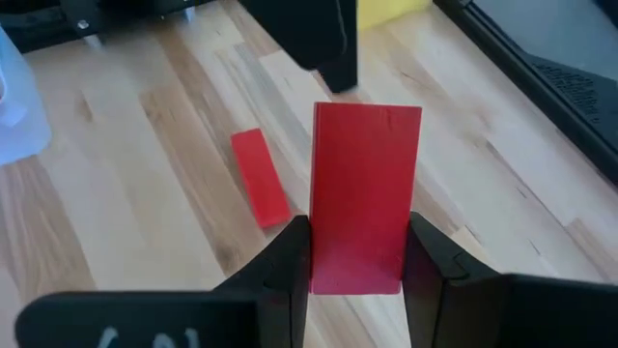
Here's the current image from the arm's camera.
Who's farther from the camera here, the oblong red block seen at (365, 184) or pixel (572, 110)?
Pixel (572, 110).
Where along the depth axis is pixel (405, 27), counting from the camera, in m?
Approximately 0.414 m.
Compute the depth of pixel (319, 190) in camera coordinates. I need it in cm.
Approximately 9.2 cm.
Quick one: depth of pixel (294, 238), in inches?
Approximately 3.3 in.
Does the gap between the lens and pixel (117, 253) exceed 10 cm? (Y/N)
Y.
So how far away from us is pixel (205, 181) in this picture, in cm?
Approximately 28.8 cm.
